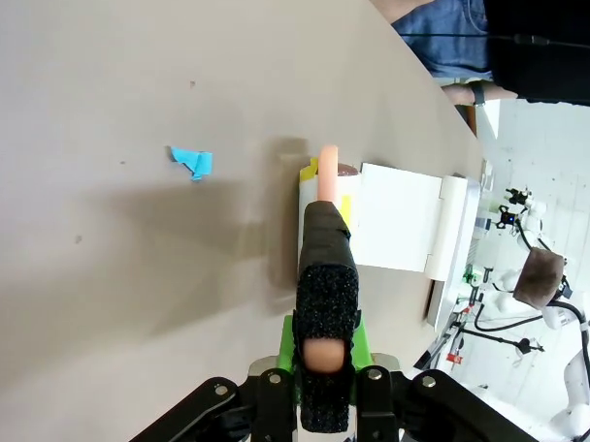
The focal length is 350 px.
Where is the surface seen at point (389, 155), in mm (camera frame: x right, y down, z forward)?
(109, -75, 392)

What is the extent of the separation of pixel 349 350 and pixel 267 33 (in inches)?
7.62

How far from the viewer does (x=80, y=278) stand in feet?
0.469

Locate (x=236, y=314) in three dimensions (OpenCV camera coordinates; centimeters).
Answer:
(-4.1, 6.5, 23.7)

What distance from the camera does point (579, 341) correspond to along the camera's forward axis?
255.4cm

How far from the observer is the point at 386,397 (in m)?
0.088

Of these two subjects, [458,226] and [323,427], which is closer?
[323,427]

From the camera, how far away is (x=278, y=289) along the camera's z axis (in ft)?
0.887

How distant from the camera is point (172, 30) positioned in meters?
0.154

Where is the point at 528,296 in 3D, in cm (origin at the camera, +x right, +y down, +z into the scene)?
(63.5, 20.4, 80.0)

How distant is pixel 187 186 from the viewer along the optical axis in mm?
185

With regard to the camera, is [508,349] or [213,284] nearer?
[213,284]

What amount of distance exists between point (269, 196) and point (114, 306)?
125mm

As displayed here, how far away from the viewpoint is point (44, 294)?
0.421ft

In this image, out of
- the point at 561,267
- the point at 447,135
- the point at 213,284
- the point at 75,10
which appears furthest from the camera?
the point at 561,267

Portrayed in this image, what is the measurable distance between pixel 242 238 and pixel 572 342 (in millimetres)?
3881

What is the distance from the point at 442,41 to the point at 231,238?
0.522m

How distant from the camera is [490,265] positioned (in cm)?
293.5

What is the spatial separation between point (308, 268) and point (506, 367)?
3.980 metres

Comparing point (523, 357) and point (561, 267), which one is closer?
point (561, 267)

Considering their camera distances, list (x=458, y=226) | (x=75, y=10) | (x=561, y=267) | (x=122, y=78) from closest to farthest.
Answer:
(x=75, y=10)
(x=122, y=78)
(x=458, y=226)
(x=561, y=267)

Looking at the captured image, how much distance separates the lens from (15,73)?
100 mm
